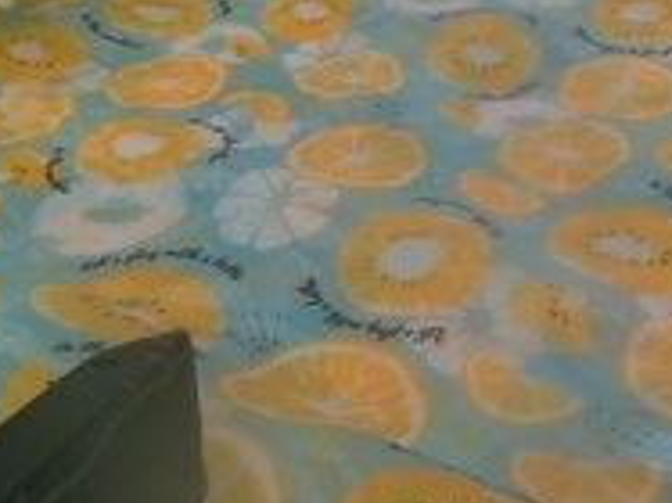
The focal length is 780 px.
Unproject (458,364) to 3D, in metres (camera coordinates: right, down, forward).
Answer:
(0.032, 0.029, 0.200)

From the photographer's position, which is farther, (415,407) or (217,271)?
(217,271)

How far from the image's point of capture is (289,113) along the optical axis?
32.4cm

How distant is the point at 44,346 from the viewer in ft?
0.664

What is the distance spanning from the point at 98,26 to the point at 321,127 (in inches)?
5.60

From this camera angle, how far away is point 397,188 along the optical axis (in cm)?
26.9

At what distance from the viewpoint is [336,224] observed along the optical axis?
0.836 ft

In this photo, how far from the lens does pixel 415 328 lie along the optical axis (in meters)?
0.213

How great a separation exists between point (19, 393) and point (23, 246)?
0.080 metres

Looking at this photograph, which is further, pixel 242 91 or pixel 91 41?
pixel 91 41

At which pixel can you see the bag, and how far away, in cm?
(637,246), 22.8 cm

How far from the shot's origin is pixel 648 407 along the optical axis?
17.6 cm

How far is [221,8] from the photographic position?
1.340ft

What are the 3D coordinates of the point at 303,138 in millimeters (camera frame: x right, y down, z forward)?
(-11, -42, 306)

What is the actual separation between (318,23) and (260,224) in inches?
6.36

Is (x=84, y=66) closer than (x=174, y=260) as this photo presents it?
No

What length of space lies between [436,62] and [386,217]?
0.118 m

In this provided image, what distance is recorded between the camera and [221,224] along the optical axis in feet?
0.858
